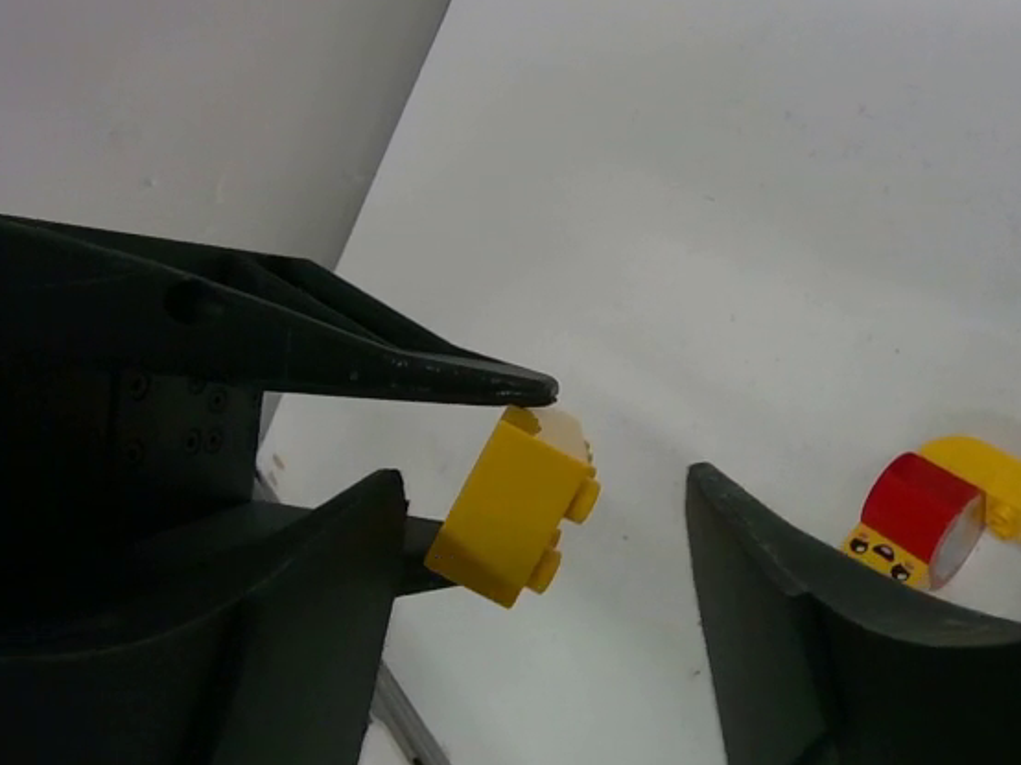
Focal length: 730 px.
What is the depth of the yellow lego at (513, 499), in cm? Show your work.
True size: about 1.8 cm
Opposite edges: (470, 476), (557, 524)
Apparent size = sqrt((557 - 470)^2 + (524 - 476)^2) = 99 px
Depth = focal length * true size / apparent size = 730 * 1.8 / 99 = 13.3 cm
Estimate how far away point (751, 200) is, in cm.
43.0
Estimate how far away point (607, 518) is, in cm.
45.6
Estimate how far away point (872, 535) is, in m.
0.30
